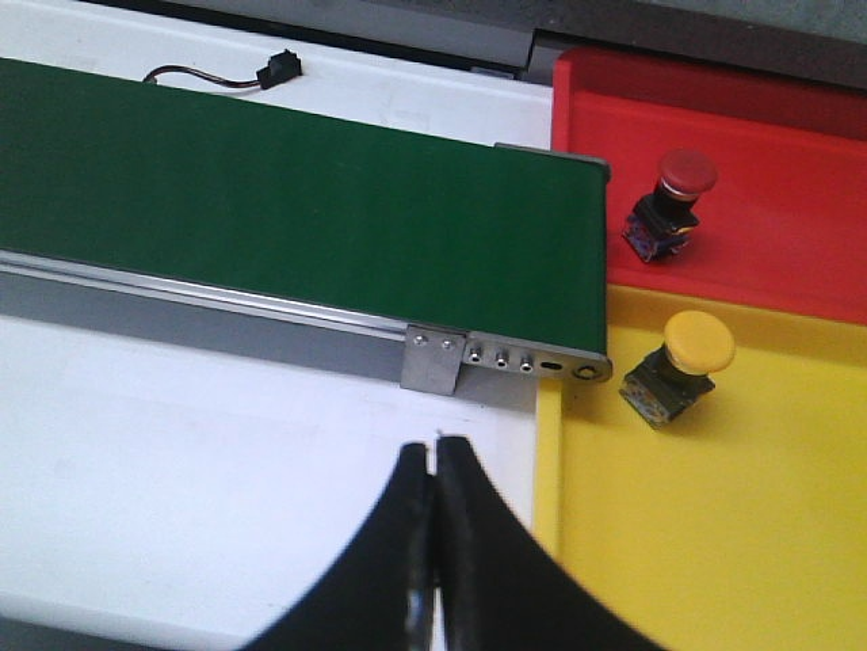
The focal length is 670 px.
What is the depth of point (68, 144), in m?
0.41
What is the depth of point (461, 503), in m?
0.09
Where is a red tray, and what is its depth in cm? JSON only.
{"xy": [778, 243], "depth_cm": 51.1}
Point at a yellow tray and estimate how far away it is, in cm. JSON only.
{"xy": [714, 525], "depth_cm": 38.1}
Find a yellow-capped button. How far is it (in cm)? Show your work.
Pixel: (699, 342)
Edges: (665, 343), (733, 343)
Apparent size = 733 - 665 = 68 px
Physical size ≈ 3.6 cm
Depth = focal length * physical size / apparent size = 670 * 3.6 / 68 = 35.5 cm
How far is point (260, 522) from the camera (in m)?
0.36
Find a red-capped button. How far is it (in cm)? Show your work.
Pixel: (687, 172)
Edges: (660, 172), (717, 172)
Apparent size = 717 - 660 = 57 px
Physical size ≈ 3.6 cm
Depth = focal length * physical size / apparent size = 670 * 3.6 / 57 = 42.3 cm
